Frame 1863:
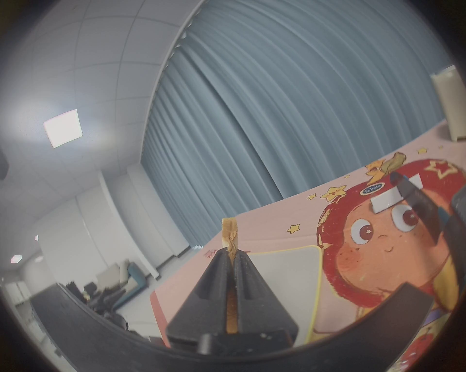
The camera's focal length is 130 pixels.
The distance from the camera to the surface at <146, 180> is 3092 millimeters.
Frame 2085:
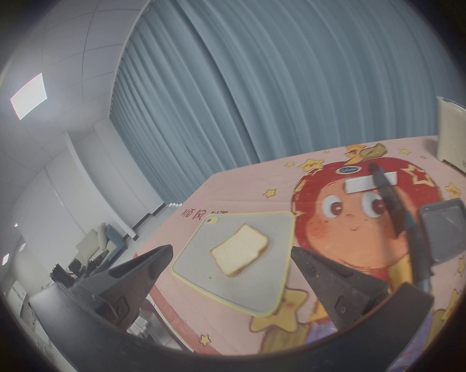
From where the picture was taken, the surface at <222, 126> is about 1045 millimeters away.
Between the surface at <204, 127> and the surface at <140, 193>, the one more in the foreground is the surface at <204, 127>.
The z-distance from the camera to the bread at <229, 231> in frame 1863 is 99 millimeters.
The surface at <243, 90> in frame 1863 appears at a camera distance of 865 millimeters.
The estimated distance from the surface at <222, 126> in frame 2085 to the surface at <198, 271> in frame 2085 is 1083 millimeters.
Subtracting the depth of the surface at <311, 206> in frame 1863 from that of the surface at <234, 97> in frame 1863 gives 605 millimeters.
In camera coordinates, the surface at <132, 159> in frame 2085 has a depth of 2609 millimeters.
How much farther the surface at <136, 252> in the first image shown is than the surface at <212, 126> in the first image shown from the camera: 897 millimeters.
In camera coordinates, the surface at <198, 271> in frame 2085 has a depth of 216 millimeters.
